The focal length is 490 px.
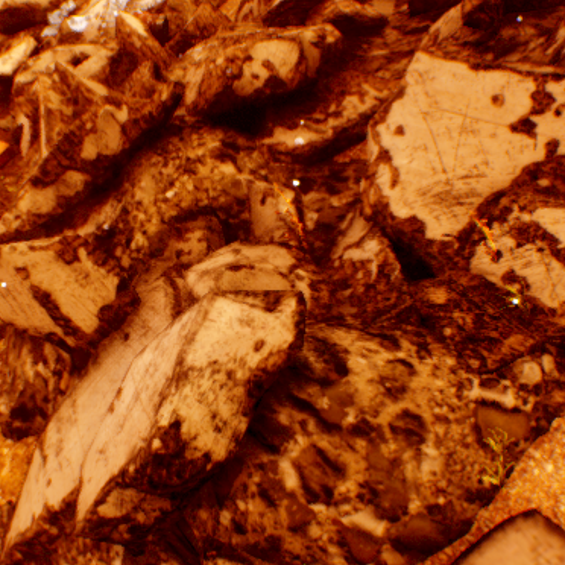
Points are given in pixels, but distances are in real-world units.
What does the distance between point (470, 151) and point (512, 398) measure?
2043mm

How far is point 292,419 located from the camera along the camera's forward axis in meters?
3.13

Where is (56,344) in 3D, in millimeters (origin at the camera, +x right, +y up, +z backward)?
(-2187, -598, -4380)

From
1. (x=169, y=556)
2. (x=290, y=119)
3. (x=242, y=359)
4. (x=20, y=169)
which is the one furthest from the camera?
(x=20, y=169)

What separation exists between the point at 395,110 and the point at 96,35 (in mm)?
7607

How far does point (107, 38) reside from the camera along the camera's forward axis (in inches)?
367

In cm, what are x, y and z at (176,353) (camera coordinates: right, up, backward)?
(-67, -45, -296)

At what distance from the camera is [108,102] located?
16.2ft

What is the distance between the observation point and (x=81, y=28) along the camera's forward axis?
968 centimetres

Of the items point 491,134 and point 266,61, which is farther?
point 266,61

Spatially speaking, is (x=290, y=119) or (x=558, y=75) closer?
(x=558, y=75)

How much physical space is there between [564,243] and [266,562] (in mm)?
3016

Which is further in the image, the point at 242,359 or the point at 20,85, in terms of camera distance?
the point at 20,85

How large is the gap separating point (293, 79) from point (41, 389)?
165 inches

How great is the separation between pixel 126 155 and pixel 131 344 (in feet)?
7.40

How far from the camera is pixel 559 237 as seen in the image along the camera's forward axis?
3.86m

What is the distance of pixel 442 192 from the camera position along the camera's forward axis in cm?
430

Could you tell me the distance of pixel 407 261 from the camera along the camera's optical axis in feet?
14.7

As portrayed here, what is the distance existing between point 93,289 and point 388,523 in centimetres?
297

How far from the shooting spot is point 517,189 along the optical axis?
4164 mm

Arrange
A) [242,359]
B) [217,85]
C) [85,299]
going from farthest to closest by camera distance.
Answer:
[217,85] > [85,299] > [242,359]

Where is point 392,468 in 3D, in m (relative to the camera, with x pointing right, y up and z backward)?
(0.66, -1.18, -3.15)

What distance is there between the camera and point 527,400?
3505mm
